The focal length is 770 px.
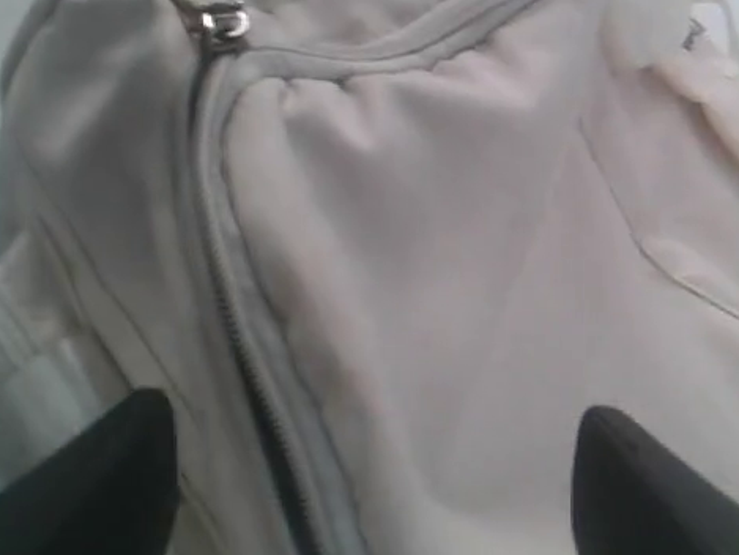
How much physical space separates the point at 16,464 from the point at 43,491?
0.12 m

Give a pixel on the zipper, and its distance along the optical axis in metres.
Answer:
(259,410), 0.172 metres

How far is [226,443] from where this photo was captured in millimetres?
176

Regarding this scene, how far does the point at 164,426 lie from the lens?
0.11 m

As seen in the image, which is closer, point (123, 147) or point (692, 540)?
point (692, 540)

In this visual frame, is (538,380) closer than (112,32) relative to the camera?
No

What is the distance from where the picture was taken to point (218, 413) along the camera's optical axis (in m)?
0.18

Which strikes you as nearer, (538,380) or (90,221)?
(90,221)

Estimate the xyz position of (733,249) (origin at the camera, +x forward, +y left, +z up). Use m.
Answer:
(0.341, -0.160, 0.012)

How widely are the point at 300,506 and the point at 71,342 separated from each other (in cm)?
7.0

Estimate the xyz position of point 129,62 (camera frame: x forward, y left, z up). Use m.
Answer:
(0.183, 0.056, 0.051)

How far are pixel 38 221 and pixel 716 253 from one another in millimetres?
275

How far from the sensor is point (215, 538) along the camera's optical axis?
0.18 meters

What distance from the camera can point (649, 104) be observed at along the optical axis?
352 mm

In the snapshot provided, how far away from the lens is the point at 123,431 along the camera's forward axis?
0.10 meters

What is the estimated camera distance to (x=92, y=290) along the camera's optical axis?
0.623 feet

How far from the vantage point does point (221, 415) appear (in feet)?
0.58

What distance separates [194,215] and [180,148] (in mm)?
16
